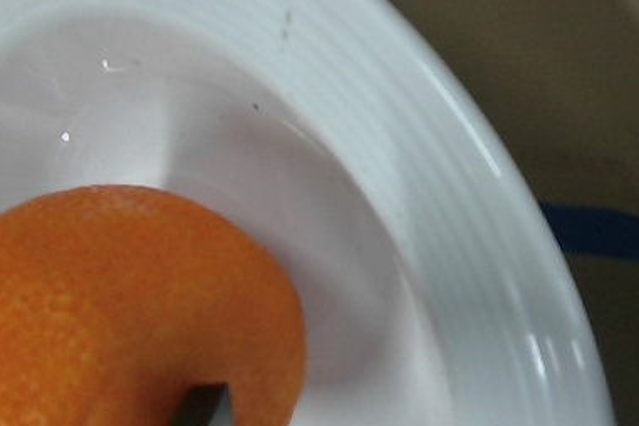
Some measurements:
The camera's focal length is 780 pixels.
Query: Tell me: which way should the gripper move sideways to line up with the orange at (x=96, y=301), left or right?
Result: Left.
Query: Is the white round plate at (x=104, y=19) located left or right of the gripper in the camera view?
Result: Left.
